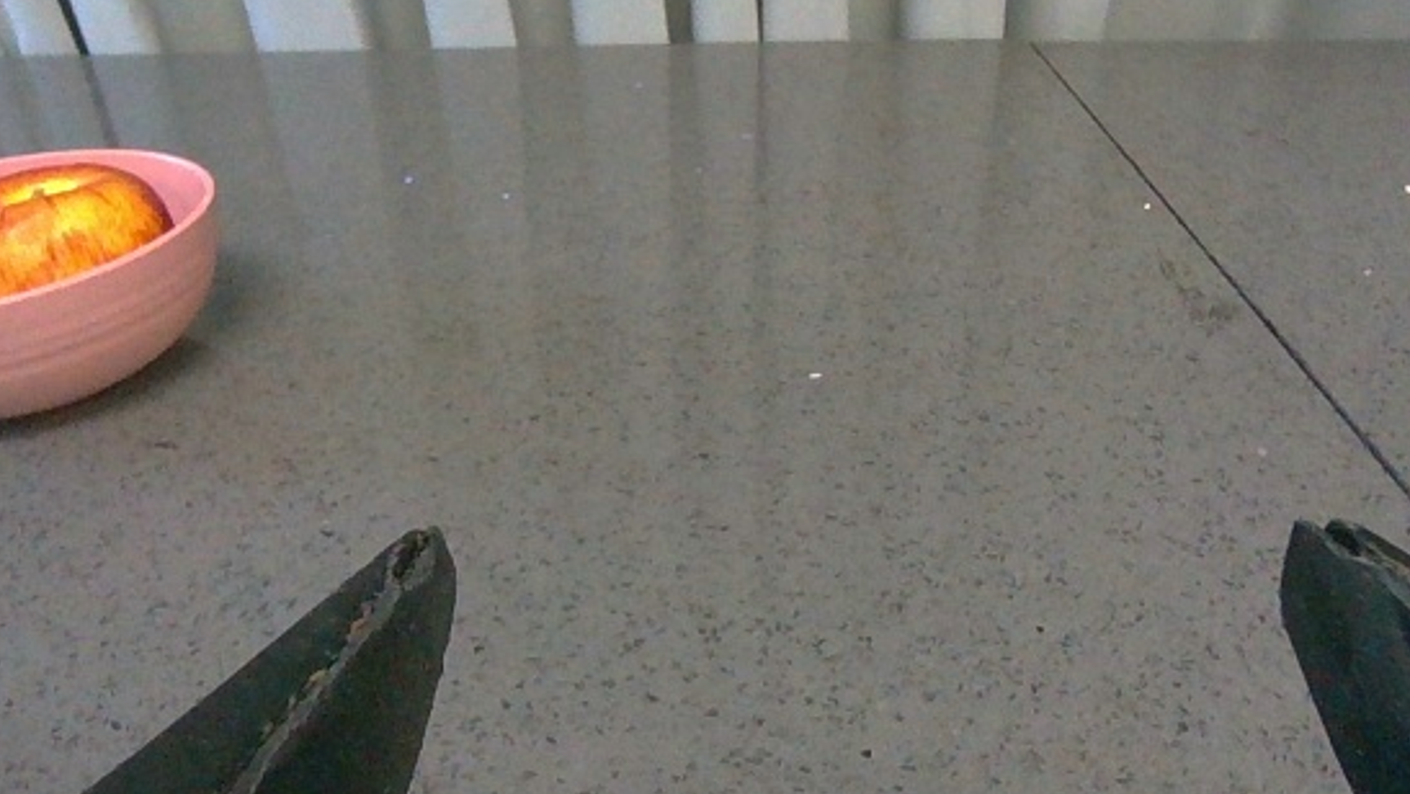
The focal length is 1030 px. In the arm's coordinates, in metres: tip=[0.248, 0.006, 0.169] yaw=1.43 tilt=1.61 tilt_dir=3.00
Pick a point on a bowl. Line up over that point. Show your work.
Bowl: at (57, 333)
Going straight down, the gripper lands: below the picture
Offset right in the picture ≈ -0.221 m
Offset up in the picture ≈ 0.190 m
Picture right, in the arm's axes = (cos(yaw), sin(yaw)) = (cos(1.43), sin(1.43)) = (0.140, 0.990)
Picture up, in the arm's axes = (-sin(yaw), cos(yaw)) = (-0.990, 0.140)
Move = offset right × picture right + offset up × picture up = -0.221 × (0.140, 0.990) + 0.190 × (-0.990, 0.140) = (-0.219, -0.192) m
Target = tip + move = (0.248, 0.006) + (-0.219, -0.192) = (0.029, -0.186) m
Distance to move = √((-0.219)² + (-0.192)²) = 0.291 m
Already lined up (within 0.02 m)? 0.291 ≥ 0.02, so no
